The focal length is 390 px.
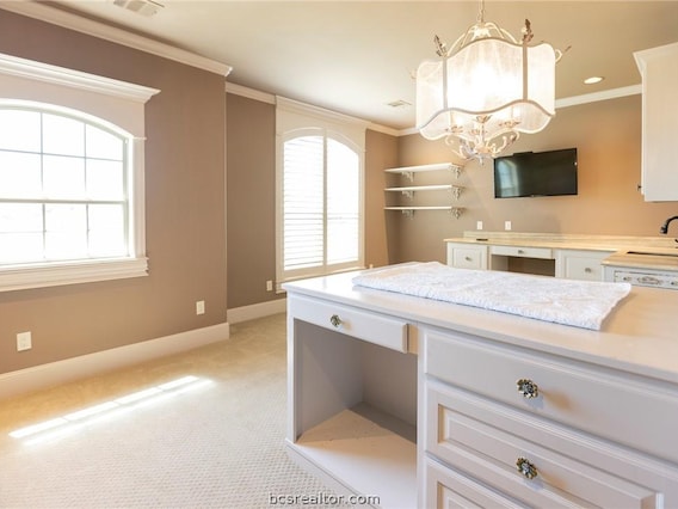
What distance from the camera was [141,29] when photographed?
285 cm

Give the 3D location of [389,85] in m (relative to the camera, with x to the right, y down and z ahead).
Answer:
(0.54, -1.82, 4.17)

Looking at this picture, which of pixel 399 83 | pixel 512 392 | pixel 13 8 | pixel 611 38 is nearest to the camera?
pixel 512 392

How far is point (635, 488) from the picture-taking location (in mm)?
910

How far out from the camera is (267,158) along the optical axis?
14.8 feet

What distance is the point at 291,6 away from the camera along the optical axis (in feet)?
8.50

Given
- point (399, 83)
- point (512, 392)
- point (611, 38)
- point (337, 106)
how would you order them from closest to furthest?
point (512, 392) → point (611, 38) → point (399, 83) → point (337, 106)

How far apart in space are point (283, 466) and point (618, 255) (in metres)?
3.26

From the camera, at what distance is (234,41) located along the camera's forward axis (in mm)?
3081

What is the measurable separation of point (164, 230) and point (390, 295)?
2.40 metres

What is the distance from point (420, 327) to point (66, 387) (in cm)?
264

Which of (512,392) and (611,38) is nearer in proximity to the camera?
(512,392)

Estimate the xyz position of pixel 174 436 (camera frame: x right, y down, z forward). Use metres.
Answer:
(-0.89, 0.99, 2.05)

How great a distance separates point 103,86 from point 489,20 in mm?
2856

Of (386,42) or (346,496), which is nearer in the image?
(346,496)

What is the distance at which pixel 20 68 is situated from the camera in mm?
2409

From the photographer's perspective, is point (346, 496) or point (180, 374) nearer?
point (346, 496)

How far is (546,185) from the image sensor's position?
4692 mm

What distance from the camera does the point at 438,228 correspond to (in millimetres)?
5947

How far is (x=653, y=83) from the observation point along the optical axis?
2.89 m

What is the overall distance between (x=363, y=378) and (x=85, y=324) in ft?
6.98

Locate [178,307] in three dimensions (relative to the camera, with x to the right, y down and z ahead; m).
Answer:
(-1.41, 0.47, 3.33)

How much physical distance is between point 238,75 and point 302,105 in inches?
42.2
